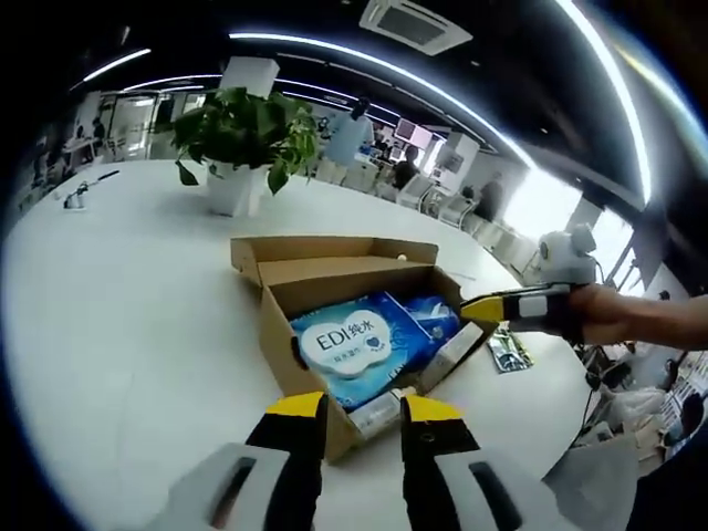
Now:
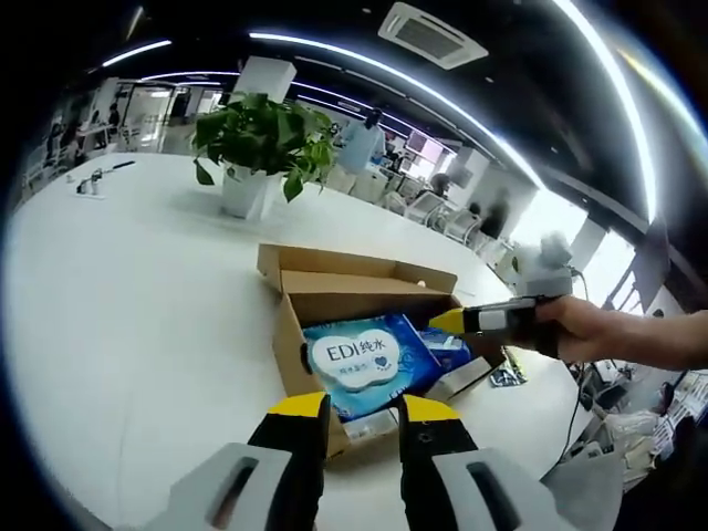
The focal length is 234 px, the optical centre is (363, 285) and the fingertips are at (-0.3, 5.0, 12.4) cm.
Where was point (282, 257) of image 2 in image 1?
[256, 248]
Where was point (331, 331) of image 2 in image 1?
[316, 318]
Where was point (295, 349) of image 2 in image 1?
[285, 343]
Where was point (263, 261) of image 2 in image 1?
[238, 256]
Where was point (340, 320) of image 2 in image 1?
[324, 306]
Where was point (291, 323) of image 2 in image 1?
[277, 316]
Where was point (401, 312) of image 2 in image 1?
[383, 289]
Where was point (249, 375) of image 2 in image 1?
[236, 370]
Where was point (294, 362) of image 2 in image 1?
[285, 356]
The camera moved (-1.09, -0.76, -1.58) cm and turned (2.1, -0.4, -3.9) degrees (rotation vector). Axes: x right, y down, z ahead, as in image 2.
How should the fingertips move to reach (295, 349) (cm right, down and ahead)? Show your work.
Match in image 1: (285, 343)
Lens distortion: too large to triangulate
Depth by eye ≈ 19.3 cm
Right of the camera ≈ -5.9 cm
Down from the camera ≈ 5.5 cm
From the fingertips = (right, down, depth) − fingertips = (-5.9, 5.5, 19.3) − (-0.3, 5.0, 12.4) = (-5.6, 0.5, 6.9) cm
Would closing now pinch that exact spot? no
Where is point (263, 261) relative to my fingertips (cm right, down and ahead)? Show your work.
Match in image 1: (238, 256)
Lens distortion: too large to triangulate
Depth by eye ≈ 30.3 cm
Right of the camera ≈ -13.9 cm
Down from the camera ≈ -3.4 cm
From the fingertips = (right, down, depth) − fingertips = (-13.9, -3.4, 30.3) − (-0.3, 5.0, 12.4) = (-13.6, -8.4, 17.9) cm
Would closing now pinch that exact spot? no
